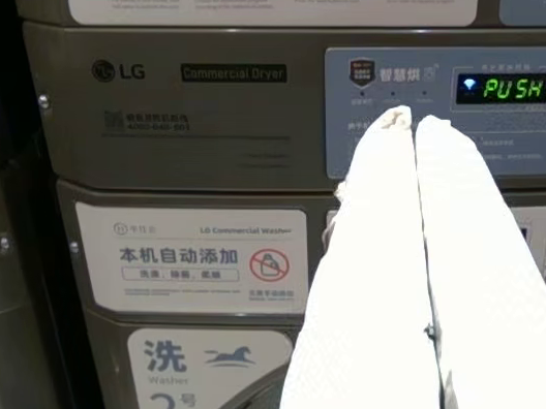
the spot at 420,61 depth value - 0.475 m
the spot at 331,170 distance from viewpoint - 0.522 m
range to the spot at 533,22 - 0.458 m
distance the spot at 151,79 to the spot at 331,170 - 0.149 m
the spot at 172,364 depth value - 0.637 m
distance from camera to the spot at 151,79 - 0.502 m
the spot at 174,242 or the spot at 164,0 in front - the spot at 164,0
